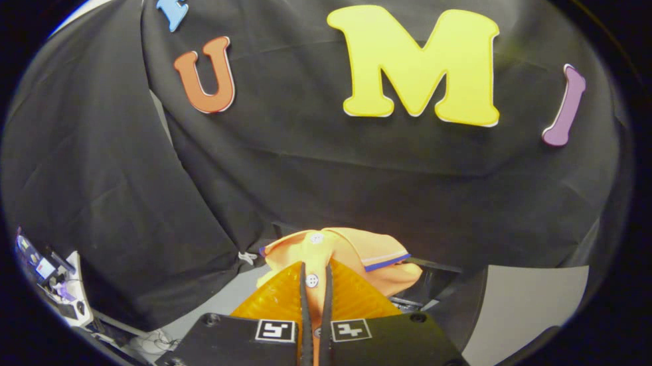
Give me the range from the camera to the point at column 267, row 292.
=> I'd say 92 mm.
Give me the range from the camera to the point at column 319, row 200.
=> I'd say 801 mm.
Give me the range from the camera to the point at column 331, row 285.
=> I'd say 104 mm.
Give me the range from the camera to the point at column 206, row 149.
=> I'd say 845 mm.
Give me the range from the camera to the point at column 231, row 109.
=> I'd say 673 mm.
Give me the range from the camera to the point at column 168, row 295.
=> I'd say 843 mm.
